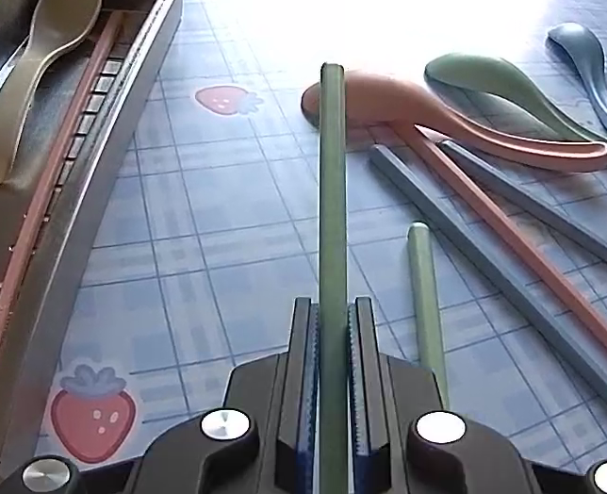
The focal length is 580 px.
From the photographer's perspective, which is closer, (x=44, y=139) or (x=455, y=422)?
(x=455, y=422)

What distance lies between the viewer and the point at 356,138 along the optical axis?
25.1 centimetres

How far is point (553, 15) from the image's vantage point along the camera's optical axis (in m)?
0.394

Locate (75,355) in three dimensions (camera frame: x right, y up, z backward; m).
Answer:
(-0.067, -0.034, -0.162)

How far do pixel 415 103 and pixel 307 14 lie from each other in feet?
0.392

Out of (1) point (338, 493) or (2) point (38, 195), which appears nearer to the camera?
(1) point (338, 493)

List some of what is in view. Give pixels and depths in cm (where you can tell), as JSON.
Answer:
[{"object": "green chopstick", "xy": [331, 197], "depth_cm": 14.8}, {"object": "beige spoon", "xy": [32, 74], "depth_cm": 22.0}, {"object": "pink chopstick", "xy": [50, 187]}, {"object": "pink spoon", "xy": [428, 123], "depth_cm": 25.1}, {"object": "counter", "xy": [238, 217], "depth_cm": 21.0}]

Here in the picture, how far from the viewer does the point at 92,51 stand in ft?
0.869

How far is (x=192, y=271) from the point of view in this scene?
190mm

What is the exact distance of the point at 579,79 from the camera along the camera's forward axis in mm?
324

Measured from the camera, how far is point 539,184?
0.246 meters

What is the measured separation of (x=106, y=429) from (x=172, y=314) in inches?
1.72

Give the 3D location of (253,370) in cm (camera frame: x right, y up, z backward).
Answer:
(-0.9, -2.2, -10.2)

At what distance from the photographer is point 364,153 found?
244mm

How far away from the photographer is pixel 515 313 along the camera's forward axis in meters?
0.194

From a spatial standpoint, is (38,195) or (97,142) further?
(38,195)

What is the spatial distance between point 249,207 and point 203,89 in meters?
0.080

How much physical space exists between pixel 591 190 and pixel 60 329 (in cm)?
22.8
